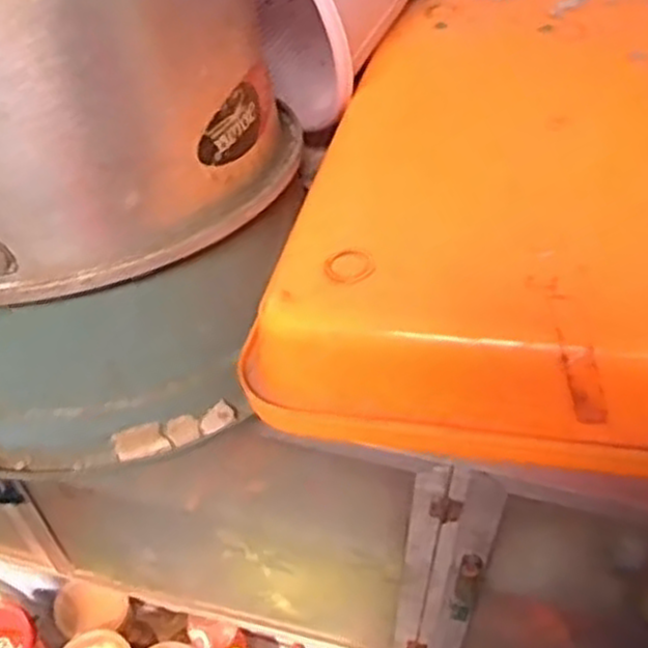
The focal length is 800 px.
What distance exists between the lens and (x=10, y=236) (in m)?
0.35

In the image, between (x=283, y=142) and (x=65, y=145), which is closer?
(x=65, y=145)

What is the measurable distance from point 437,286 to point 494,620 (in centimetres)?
33.8

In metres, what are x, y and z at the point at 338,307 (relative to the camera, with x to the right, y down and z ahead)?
(0.007, -0.007, 0.343)

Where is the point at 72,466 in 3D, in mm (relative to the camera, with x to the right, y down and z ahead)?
(-123, 70, 403)

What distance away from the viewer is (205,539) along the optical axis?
615 millimetres

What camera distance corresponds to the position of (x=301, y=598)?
26.00 inches

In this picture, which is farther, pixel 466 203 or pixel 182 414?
pixel 182 414

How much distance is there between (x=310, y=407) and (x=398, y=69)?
0.23m

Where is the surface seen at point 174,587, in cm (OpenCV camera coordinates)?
(-12.8, 22.7, 70.2)

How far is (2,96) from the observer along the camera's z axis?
12.47 inches

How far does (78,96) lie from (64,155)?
0.96 inches

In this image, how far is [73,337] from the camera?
377 mm

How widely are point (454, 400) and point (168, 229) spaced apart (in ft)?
0.49

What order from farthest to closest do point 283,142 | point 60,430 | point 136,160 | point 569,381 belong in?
point 283,142
point 60,430
point 136,160
point 569,381

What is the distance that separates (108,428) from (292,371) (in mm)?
109

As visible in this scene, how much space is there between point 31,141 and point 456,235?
0.601ft

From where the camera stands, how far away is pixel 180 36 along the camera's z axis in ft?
1.14

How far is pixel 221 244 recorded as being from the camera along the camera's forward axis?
1.286 ft

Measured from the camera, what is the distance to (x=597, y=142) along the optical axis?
1.294 ft

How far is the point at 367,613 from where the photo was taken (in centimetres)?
64.0

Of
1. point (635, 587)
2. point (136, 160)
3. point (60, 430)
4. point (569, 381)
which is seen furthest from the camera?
point (635, 587)

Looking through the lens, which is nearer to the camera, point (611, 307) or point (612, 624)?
point (611, 307)
